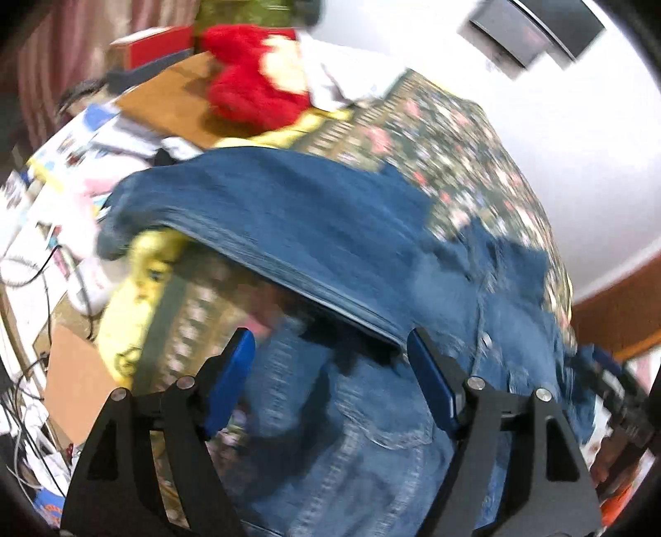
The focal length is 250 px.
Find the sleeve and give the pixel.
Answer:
(288, 223)

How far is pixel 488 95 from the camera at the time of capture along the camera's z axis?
931 millimetres

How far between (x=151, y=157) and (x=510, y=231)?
0.653 metres

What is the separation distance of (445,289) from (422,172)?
191 millimetres

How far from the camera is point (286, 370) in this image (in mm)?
159

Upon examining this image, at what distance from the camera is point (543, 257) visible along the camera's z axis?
32.2 cm

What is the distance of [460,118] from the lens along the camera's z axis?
0.560 metres

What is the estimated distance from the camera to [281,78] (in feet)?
1.055

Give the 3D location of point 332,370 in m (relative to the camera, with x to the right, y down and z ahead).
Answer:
(0.001, 0.082, 0.188)

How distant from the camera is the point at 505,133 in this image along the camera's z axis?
1.067 metres

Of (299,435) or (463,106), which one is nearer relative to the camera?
(299,435)

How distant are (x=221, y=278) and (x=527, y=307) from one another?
446 mm

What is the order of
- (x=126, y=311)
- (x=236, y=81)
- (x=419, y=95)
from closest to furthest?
1. (x=126, y=311)
2. (x=236, y=81)
3. (x=419, y=95)

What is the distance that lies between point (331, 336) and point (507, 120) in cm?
154.6

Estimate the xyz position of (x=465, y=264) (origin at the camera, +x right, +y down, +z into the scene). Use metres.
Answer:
(0.191, -0.003, 0.327)

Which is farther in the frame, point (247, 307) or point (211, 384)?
point (247, 307)

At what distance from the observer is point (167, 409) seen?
0.054 m

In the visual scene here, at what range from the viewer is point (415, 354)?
97mm
